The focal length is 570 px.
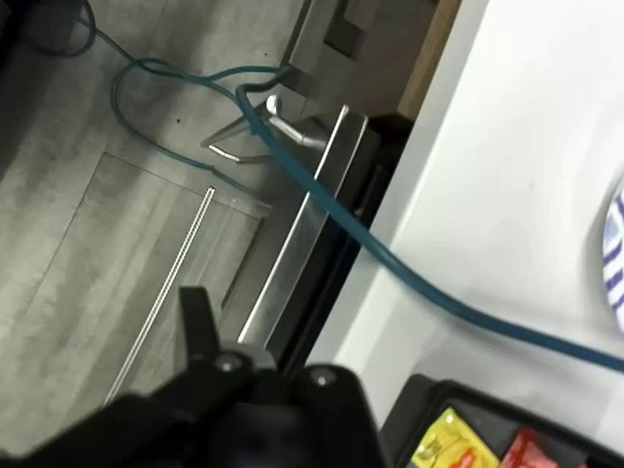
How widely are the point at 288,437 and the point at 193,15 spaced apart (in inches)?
47.14

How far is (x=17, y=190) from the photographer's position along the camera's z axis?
4.000 ft

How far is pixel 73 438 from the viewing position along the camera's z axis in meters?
0.092

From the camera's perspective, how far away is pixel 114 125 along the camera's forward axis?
3.919ft

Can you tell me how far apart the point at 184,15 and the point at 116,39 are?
14.8 centimetres

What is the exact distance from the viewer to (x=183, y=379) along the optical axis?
0.370ft

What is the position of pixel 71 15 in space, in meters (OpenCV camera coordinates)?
(-0.480, -0.437, 1.163)

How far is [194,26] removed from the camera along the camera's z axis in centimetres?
116.8

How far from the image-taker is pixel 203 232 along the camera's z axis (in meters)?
1.219

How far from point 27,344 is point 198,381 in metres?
1.326

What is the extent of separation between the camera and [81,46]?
1.175 m

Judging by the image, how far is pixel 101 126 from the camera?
119.5cm

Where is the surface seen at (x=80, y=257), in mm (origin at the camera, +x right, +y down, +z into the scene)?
(-497, 51, 1241)
